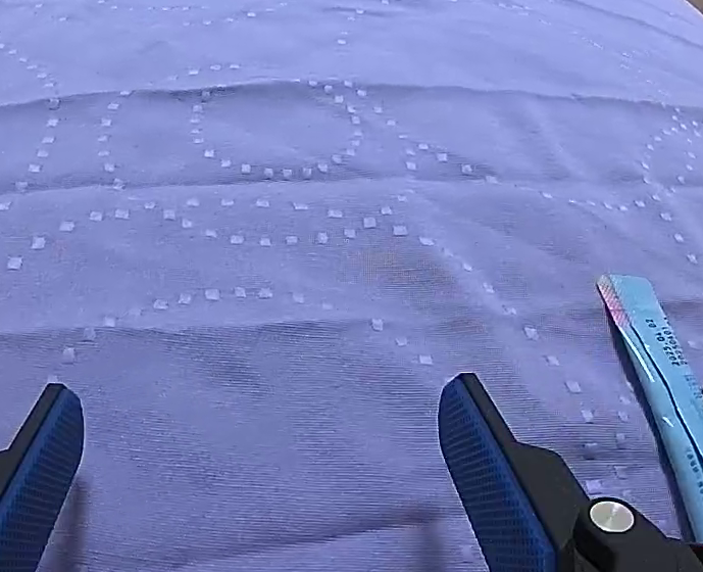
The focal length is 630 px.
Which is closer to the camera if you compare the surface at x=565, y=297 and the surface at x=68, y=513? the surface at x=68, y=513
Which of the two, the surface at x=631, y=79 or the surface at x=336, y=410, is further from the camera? the surface at x=631, y=79
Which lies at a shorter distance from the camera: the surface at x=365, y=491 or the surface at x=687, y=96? the surface at x=365, y=491
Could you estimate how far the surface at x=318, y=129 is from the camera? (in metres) 0.206 m
